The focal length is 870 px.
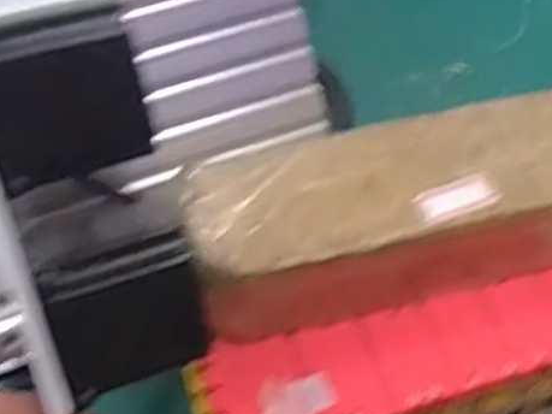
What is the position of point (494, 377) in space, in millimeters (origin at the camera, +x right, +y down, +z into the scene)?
(98, 76, 391)

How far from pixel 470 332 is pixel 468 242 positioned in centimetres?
4.9

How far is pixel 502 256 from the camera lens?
1.315ft

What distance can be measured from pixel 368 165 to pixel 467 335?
0.09 meters

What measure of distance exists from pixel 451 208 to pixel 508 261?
61mm

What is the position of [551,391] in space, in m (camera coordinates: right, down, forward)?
(0.184, 0.123, 0.583)

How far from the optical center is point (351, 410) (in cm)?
38.3

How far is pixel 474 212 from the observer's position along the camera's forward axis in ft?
1.20

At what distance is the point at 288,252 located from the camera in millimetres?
356

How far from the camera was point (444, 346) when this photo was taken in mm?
396

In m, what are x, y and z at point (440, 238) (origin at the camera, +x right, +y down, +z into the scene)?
(0.069, 0.013, 0.363)

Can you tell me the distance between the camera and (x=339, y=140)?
38.7 centimetres

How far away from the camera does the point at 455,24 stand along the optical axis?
55.7cm

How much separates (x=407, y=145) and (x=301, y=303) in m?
0.09

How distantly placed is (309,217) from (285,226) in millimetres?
11

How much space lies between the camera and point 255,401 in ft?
1.26

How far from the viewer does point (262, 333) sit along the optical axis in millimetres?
397

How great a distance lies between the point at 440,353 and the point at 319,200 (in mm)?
92
